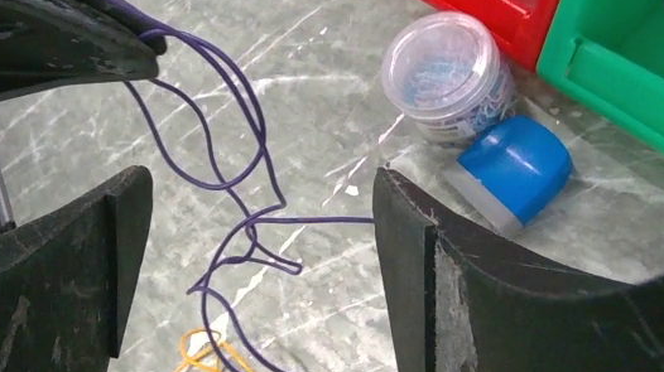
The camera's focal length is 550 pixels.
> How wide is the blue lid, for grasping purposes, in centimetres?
4.3 centimeters
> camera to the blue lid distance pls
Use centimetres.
26.7 centimeters
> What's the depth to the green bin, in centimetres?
23.9 centimeters
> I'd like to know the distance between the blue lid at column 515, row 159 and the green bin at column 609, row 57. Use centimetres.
6.2 centimeters
